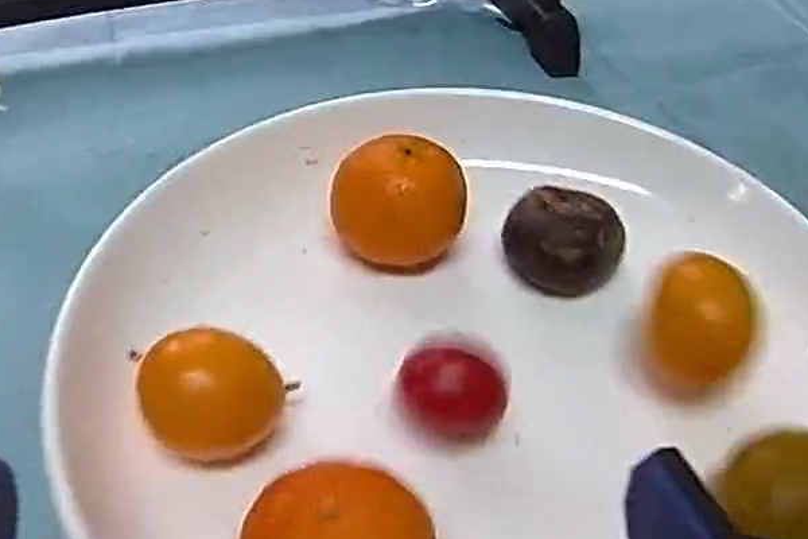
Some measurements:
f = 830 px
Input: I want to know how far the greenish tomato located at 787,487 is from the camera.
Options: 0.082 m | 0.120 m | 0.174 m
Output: 0.174 m
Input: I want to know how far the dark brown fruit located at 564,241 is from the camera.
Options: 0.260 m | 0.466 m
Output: 0.260 m
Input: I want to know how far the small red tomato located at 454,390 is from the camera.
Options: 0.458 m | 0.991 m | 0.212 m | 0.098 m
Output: 0.212 m
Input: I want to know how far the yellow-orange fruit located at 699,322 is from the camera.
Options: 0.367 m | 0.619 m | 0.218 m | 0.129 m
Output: 0.218 m
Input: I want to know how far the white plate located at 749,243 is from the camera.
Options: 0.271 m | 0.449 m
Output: 0.271 m
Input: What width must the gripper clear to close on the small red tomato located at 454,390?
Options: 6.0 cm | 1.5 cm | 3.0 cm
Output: 3.0 cm
